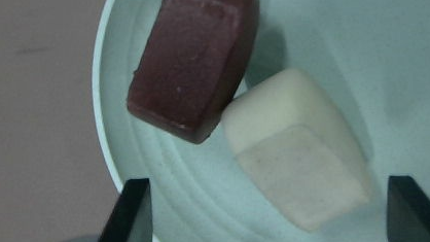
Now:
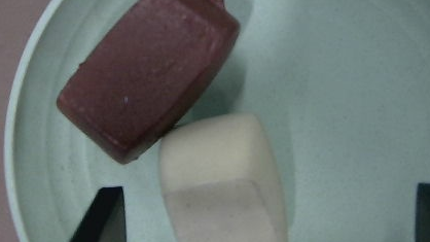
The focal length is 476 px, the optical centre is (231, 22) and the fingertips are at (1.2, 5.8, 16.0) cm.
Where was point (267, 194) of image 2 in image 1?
[323, 132]
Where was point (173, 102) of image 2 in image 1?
[217, 79]
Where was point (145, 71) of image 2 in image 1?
[186, 61]
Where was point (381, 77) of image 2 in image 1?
out of view
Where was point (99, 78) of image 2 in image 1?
[151, 79]
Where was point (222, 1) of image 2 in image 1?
out of view
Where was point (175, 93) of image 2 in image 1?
[216, 71]
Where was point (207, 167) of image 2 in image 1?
[262, 124]
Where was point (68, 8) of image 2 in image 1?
[114, 31]
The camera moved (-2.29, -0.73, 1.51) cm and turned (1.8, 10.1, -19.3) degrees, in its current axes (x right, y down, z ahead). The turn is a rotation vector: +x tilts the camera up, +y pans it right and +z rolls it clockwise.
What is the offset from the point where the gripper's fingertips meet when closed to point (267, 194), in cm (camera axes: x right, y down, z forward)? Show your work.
Same point in image 1: (323, 132)
Lens distortion: small
With the camera's turn undone = (323, 132) rotated by (-1.8, -10.1, 19.3) degrees = (196, 157)
Parallax in x = 196 - 267 = -71 px
Pixels from centre = 196 - 231 = -35 px
Depth = (focal length · move right - pixels from centre · move ahead) / parallax = (476 · (-2.29) - (-35) · 1.51) / (-71) = (-1090.04 - (-52.85)) / (-71) = -1037.19 / (-71) = 14.6 cm
Right of the camera = (x - centre x) · depth / focal length = (267 - 231) · 14.6 / 476 = 1.1 cm
Down from the camera = (y - centre y) · depth / focal length = (194 - 22) · 14.6 / 476 = 5.3 cm
From the fingertips = (right, down, depth) - fingertips = (1.1, 5.3, 14.6) - (1.2, 5.8, 16.0) = (-0.1, -0.5, -1.4) cm
Would the fingertips close on that exact spot? yes
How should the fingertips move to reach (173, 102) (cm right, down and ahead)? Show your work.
Same point in image 1: (217, 79)
Lens distortion: small
With the camera's turn undone = (217, 79) rotated by (-1.8, -10.1, 19.3) degrees = (112, 73)
Parallax in x = 112 - 173 = -61 px
Pixels from centre = 112 - 231 = -119 px
Depth = (focal length · move right - pixels from centre · move ahead) / parallax = (476 · (-2.29) - (-119) · 1.51) / (-61) = (-1090.04 - (-179.69)) / (-61) = -910.35 / (-61) = 14.9 cm
Right of the camera = (x - centre x) · depth / focal length = (173 - 231) · 14.9 / 476 = -1.8 cm
Down from the camera = (y - centre y) · depth / focal length = (102 - 22) · 14.9 / 476 = 2.5 cm
From the fingertips = (right, down, depth) - fingertips = (-1.8, 2.5, 14.9) - (1.2, 5.8, 16.0) = (-3.0, -3.3, -1.1) cm
Would the fingertips close on that exact spot? no
